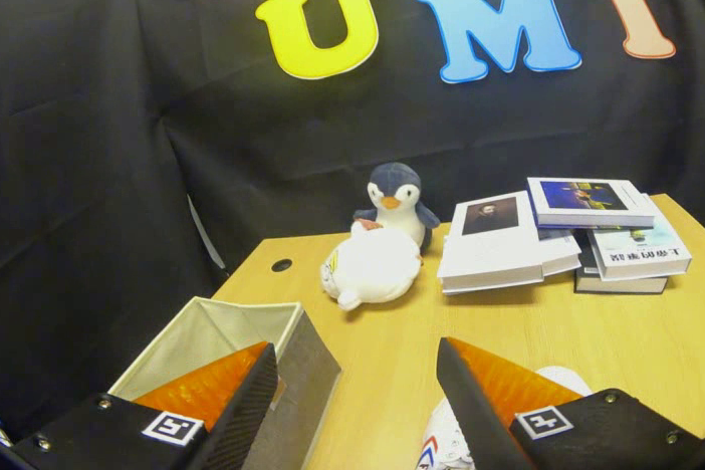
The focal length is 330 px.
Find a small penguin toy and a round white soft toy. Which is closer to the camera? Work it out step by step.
Small penguin toy: pixel (398, 211), depth ≈ 62.8 cm
Round white soft toy: pixel (371, 266), depth ≈ 54.2 cm
Depths: 54.2 < 62.8
Closer to the camera: round white soft toy
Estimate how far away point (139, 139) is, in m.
0.861
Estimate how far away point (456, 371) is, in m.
0.115
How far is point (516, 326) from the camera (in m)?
0.424
